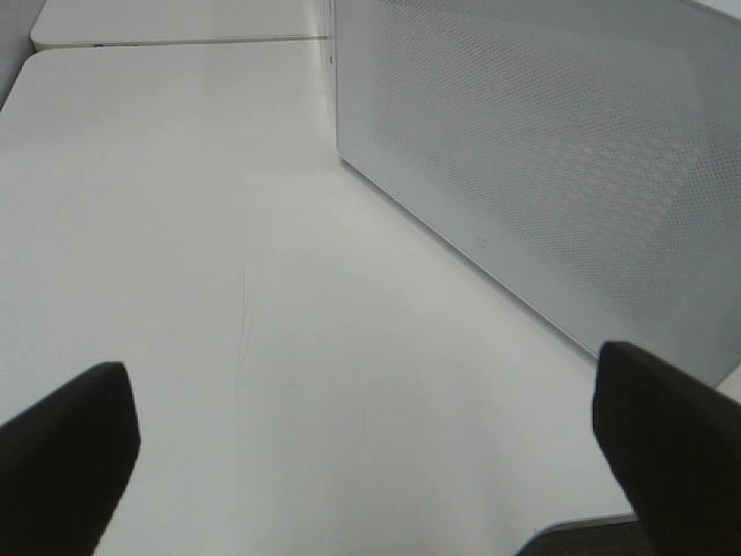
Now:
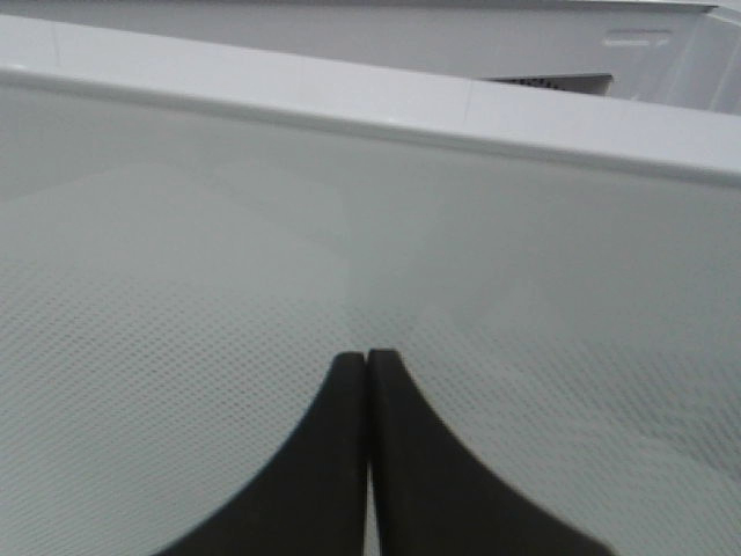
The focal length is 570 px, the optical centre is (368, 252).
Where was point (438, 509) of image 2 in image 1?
on the gripper
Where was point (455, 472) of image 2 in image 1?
on the gripper
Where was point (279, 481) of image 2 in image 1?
on the gripper
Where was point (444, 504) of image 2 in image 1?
on the gripper
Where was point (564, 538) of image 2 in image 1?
on the gripper
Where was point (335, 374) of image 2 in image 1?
on the gripper
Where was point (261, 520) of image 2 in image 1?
on the gripper
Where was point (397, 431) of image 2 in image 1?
on the gripper
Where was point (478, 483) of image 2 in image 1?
on the gripper
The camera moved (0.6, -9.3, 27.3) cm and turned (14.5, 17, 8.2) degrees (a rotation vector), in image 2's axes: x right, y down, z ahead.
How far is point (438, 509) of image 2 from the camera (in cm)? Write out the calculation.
In image 1: it moves with the camera, so can't triangulate
Estimated depth ≈ 6.6 cm
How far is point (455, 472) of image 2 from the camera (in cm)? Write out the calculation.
In image 1: it moves with the camera, so can't triangulate
Estimated depth ≈ 7.5 cm
